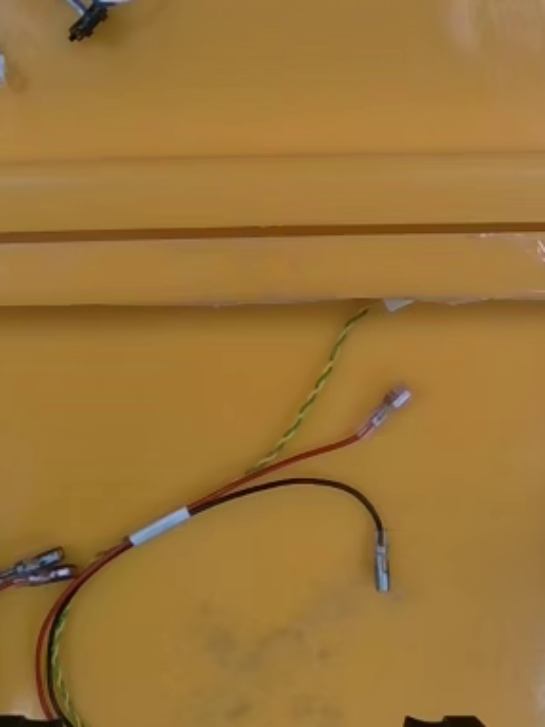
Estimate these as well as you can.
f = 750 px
Question: ok so the point at x=101, y=338 and the point at x=137, y=221, which one is further away from the camera in this shot
Answer: the point at x=101, y=338

Question: Which has the larger distance to the camera, the point at x=240, y=676 or the point at x=130, y=257?
Answer: the point at x=240, y=676

Question: From where this photo was taken, how far away is the point at x=48, y=310?
Answer: about 0.243 m

Question: Depth of the point at x=272, y=652 from the viewer?
Answer: about 0.270 m

Question: At what distance from the camera does the point at x=221, y=433 appear?
Answer: about 0.253 m

Question: Roughly how far is the point at x=221, y=433 from the point at x=101, y=338 in the actual scene?
Answer: about 0.051 m

